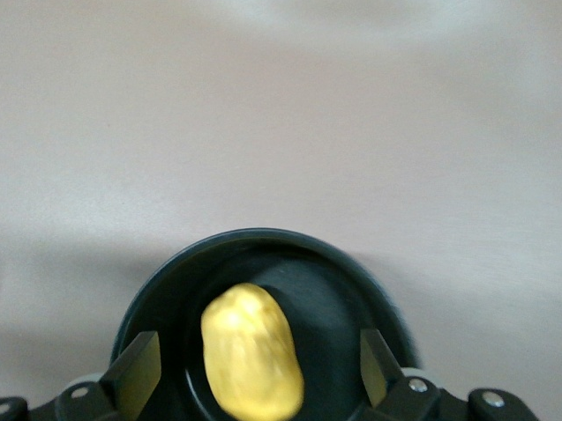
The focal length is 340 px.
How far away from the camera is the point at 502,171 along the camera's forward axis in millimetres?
260

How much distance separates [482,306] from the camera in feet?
0.808

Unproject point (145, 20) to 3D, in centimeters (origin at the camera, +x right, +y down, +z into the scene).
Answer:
(-13.0, -18.2, 32.5)

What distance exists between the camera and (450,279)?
0.252 m

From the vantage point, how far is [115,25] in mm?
329

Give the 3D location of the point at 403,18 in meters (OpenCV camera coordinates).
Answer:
(0.105, -0.165, 0.291)

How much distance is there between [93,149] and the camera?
31.1 cm

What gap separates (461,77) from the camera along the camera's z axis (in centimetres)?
27.6

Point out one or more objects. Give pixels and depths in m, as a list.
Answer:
- potato (251, 354): 0.208 m

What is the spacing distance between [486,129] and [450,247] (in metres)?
0.099

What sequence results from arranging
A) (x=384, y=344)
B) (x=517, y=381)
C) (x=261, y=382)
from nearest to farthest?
(x=384, y=344) < (x=261, y=382) < (x=517, y=381)

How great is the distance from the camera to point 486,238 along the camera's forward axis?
9.98 inches

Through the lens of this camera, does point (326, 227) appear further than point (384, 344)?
Yes

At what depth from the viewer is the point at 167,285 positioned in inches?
8.35

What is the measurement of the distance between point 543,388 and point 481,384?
0.131 ft

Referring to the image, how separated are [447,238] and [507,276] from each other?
1.95 inches

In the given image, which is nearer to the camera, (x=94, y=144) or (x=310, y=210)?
(x=310, y=210)

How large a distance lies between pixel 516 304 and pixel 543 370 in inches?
1.81
